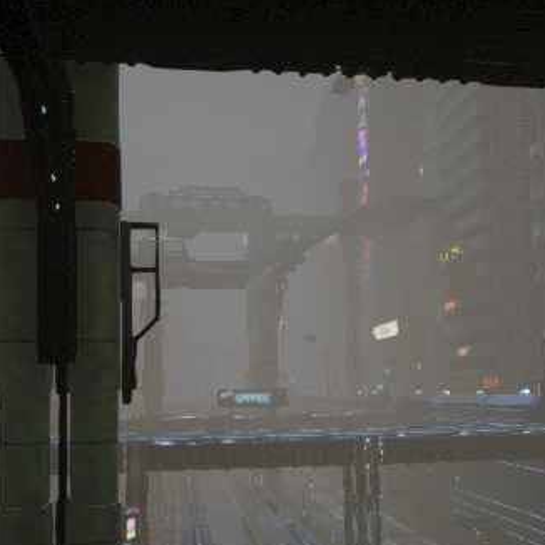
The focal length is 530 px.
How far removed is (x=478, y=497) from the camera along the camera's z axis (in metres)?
41.7

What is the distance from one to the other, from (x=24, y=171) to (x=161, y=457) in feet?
73.1

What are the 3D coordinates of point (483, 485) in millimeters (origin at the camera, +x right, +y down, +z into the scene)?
(16832, 17198, 41613)

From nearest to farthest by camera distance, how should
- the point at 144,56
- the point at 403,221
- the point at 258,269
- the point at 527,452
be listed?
the point at 144,56 < the point at 527,452 < the point at 258,269 < the point at 403,221

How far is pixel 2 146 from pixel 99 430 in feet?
17.6

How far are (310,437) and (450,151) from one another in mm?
51734

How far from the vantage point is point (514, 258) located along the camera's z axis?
61550 mm

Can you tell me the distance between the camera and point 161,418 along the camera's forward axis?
56830 millimetres

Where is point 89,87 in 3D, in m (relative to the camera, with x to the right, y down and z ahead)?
(-3.40, -3.27, 10.37)

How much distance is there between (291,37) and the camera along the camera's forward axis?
9260 mm

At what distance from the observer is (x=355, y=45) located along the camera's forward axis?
31.4ft

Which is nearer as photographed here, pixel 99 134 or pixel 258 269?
pixel 99 134

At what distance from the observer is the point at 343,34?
365 inches

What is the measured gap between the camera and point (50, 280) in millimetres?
8833

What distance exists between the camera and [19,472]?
8.61 meters

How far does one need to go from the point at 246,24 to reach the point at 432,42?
303 cm

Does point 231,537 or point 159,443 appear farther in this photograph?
point 231,537

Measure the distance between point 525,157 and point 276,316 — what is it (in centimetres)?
3154

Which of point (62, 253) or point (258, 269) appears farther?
point (258, 269)

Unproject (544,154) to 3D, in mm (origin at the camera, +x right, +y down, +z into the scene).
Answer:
(26802, -10968, 58538)

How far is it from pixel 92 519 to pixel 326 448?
23.8 metres

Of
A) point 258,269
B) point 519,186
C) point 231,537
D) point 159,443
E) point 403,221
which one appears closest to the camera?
point 159,443

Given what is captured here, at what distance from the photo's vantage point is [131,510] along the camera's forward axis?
73.4ft
